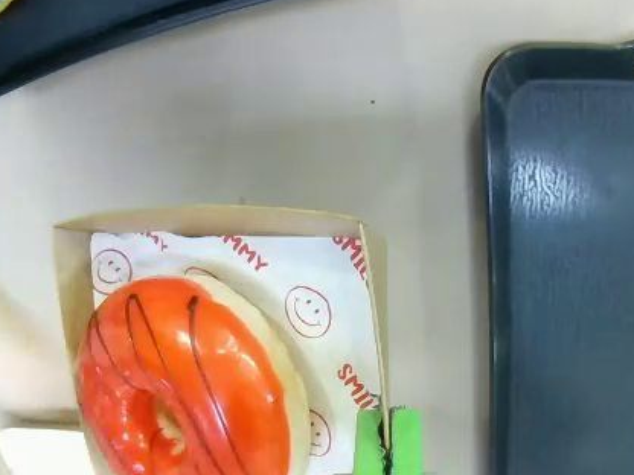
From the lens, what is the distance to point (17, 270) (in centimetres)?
37.5

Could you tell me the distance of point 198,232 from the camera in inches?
6.73

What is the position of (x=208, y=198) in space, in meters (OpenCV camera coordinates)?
(-0.069, -0.025, 0.346)

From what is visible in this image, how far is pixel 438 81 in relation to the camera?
0.315 meters

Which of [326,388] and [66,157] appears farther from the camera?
[66,157]

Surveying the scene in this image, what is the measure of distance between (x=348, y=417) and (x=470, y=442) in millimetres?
239

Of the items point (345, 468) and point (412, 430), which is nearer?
point (412, 430)

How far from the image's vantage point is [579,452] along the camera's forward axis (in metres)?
0.348

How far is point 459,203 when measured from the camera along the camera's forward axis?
0.328 meters

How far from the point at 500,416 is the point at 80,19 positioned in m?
0.387

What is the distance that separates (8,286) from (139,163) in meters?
0.150

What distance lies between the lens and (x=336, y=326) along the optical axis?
0.160 meters

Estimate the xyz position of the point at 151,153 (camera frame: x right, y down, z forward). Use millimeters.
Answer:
(-107, -55, 345)

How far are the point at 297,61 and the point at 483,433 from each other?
0.908ft

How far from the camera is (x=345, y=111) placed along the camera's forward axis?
0.325m

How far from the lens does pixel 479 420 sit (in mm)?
356
